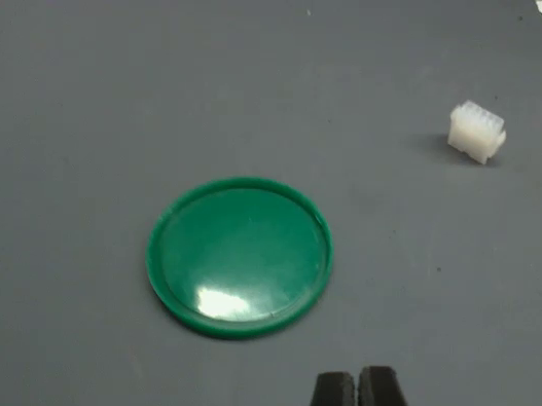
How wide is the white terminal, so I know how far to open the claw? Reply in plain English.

Just about 3.1 centimeters.

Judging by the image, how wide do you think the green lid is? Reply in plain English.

8.6 centimeters or so.

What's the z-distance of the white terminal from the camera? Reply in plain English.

The camera is 33.1 centimeters from the white terminal.

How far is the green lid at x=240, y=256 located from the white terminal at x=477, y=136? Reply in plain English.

Close to 14.0 centimeters.

